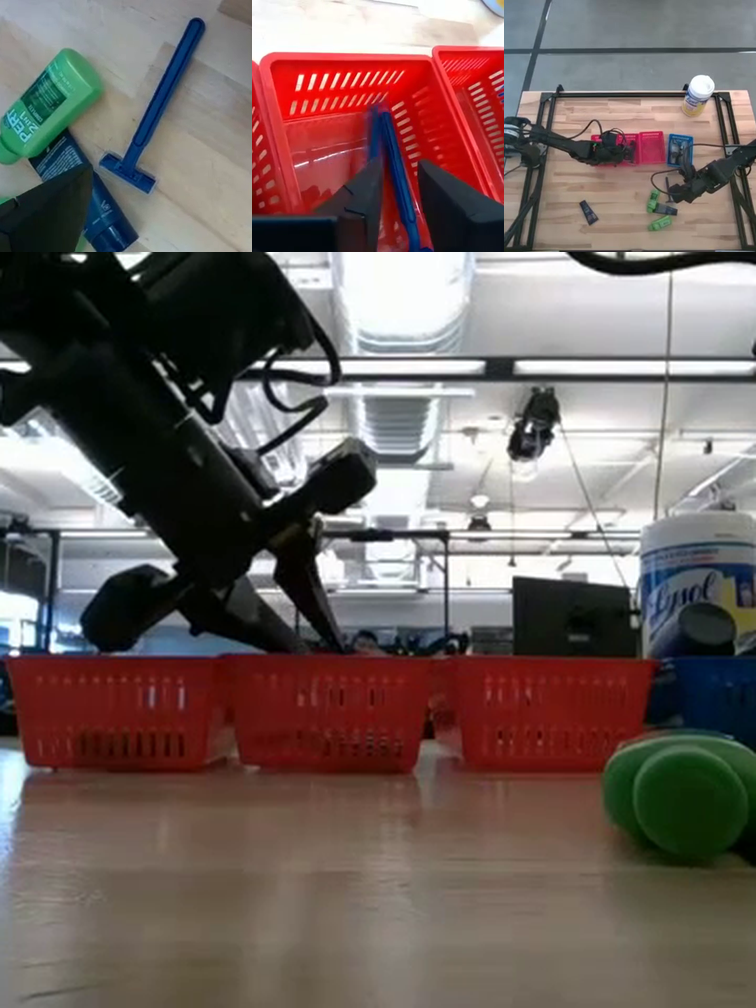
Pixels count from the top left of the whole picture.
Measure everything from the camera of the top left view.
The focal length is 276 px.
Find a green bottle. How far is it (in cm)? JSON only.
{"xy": [48, 102], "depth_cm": 17.5}
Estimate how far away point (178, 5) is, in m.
0.171
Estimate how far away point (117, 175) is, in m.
0.187
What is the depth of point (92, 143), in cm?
20.2
